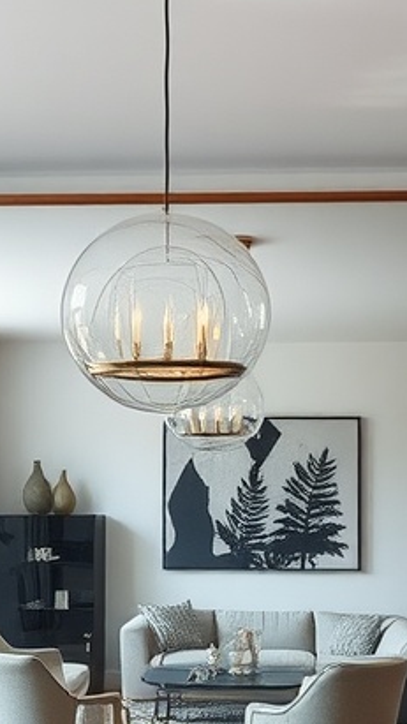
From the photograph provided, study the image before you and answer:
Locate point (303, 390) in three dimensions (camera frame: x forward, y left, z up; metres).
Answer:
(5.55, -0.36, -0.10)

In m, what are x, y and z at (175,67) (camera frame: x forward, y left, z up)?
(4.45, 0.08, 0.82)

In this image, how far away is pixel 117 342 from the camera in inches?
109

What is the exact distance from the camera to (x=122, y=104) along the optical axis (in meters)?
4.85

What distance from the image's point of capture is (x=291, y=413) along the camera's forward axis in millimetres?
5550

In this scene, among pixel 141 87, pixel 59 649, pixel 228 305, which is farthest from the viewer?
pixel 59 649

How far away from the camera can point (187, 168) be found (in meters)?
5.68

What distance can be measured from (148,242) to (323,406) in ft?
9.49

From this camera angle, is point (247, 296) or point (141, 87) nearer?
point (247, 296)

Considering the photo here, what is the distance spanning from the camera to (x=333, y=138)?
5.29 m

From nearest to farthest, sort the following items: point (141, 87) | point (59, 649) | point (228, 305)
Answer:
point (228, 305), point (141, 87), point (59, 649)

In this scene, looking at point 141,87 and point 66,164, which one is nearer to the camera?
point 141,87

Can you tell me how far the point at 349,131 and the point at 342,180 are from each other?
1.69 feet

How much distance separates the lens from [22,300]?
5686 mm

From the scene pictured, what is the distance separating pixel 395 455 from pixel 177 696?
1183mm

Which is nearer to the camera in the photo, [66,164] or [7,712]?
[7,712]

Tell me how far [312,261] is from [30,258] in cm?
104

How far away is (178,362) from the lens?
2.76 m

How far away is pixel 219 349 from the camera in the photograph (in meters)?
2.80

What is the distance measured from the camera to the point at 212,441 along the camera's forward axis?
16.7 feet

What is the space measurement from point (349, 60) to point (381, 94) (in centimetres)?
37

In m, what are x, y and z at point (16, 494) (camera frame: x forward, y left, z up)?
(5.58, 0.69, -0.49)

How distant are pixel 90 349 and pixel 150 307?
0.47 feet
